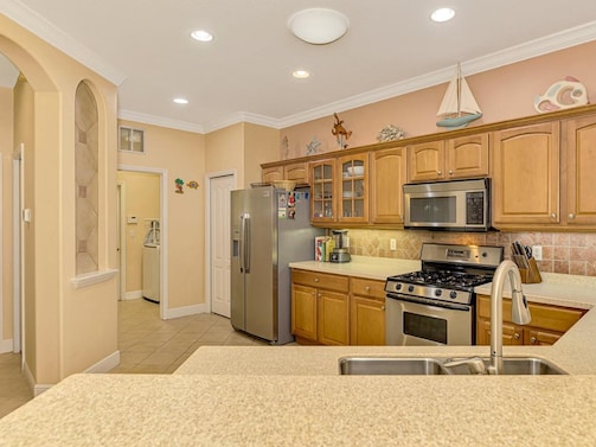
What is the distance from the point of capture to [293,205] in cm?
412

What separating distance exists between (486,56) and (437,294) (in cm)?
201

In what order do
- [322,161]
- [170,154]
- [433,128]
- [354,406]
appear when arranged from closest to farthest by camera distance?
[354,406] < [433,128] < [322,161] < [170,154]

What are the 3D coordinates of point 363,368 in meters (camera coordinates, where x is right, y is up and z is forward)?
(0.24, -0.52, 1.31)

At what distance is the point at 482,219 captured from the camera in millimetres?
2750

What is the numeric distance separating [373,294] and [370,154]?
138 centimetres

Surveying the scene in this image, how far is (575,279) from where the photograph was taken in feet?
8.35

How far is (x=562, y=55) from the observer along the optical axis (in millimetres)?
2606

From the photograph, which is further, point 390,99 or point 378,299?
point 390,99

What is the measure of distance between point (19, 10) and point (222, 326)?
3.66 m

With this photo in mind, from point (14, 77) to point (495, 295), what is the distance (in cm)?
455

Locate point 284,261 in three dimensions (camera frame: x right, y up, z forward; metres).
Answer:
(-0.14, -0.42, 4.06)

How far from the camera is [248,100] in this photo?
4.22m

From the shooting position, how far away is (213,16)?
2.46 metres

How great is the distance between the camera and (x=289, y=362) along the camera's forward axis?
130 centimetres

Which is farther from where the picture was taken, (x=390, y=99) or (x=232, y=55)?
(x=390, y=99)

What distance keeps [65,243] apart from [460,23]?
3.33 meters

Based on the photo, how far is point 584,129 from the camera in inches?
90.2

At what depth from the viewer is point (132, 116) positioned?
477 centimetres

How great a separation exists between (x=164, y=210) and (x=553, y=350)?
184 inches

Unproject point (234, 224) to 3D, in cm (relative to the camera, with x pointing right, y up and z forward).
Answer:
(-76, -1, 447)

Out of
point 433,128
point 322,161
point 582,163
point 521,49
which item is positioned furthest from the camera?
point 322,161

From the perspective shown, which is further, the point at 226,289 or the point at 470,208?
the point at 226,289
